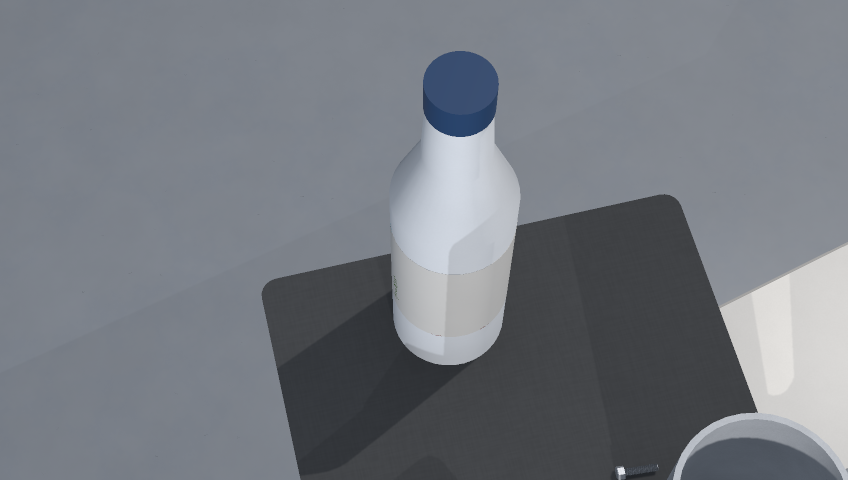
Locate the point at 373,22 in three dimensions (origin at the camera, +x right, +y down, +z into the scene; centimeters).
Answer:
(-5.8, -24.8, 156.9)

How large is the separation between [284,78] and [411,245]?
3.084 feet

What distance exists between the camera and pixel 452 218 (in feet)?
1.971

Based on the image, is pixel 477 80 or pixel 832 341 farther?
pixel 832 341

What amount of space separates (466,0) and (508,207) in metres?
1.004

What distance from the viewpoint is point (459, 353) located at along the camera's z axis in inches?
28.55

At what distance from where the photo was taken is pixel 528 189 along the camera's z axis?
1475 mm

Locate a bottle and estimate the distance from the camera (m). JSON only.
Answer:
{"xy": [453, 218], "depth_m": 0.601}

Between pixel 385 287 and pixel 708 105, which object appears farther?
pixel 708 105

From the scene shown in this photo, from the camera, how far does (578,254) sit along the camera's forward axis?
76.9cm

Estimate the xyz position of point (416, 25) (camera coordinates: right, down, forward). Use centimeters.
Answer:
(-0.9, -24.4, 156.8)

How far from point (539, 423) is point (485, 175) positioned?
18.6 cm

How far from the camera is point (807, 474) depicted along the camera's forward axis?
63.8 centimetres

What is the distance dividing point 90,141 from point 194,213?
148 millimetres

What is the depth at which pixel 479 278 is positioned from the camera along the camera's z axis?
2.118ft

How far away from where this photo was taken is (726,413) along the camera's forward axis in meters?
0.728

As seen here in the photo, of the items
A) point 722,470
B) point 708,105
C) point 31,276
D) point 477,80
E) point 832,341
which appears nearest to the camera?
point 477,80

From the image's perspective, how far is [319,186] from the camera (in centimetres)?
147.5
